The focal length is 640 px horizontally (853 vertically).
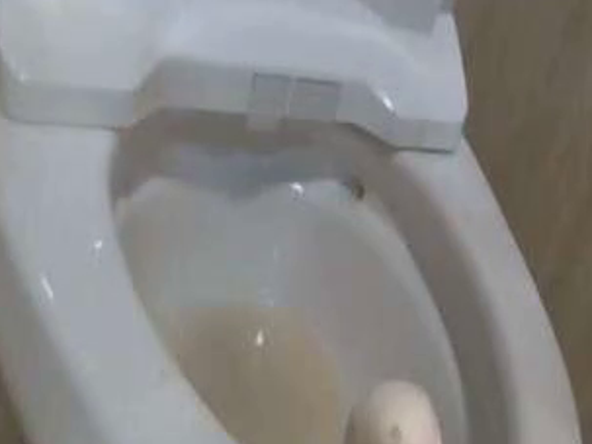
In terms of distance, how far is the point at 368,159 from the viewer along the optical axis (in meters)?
0.58

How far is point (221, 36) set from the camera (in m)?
0.49

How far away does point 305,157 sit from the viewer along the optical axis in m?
0.60

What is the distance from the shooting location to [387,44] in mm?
567

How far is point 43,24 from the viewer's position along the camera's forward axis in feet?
1.42

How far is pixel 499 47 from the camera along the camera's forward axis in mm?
883

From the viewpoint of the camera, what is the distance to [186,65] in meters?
0.48

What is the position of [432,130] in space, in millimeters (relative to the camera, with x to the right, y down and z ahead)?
(123, -61, 570)

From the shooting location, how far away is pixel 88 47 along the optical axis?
43.9 cm

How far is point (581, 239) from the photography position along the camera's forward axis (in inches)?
30.27

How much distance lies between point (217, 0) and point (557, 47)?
0.50 meters

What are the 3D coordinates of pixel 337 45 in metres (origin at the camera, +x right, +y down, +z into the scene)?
(0.035, -0.110, 0.543)

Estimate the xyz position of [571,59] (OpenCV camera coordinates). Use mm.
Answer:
(347, -154, 784)
